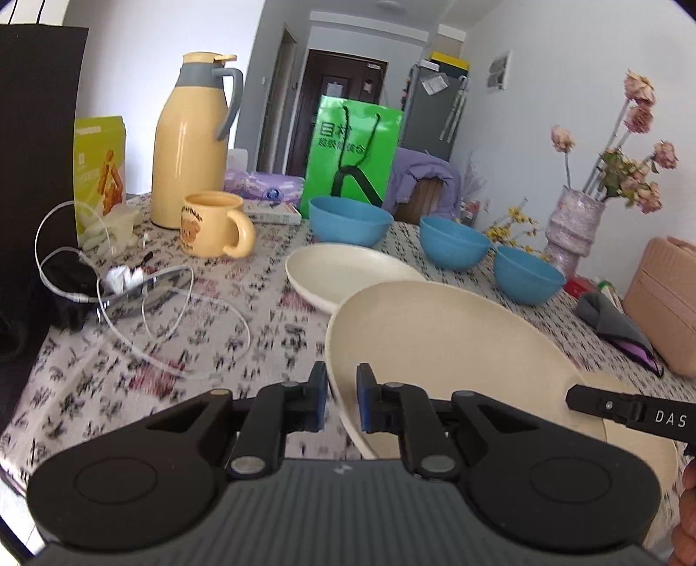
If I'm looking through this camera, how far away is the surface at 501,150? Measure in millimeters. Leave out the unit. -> 1853
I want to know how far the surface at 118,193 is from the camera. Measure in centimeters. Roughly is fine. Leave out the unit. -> 48
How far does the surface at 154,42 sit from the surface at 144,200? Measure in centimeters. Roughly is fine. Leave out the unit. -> 287
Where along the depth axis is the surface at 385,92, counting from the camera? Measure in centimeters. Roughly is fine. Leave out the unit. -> 413
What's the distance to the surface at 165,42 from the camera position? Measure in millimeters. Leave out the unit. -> 2004
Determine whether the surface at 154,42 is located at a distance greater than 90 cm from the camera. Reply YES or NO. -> YES.
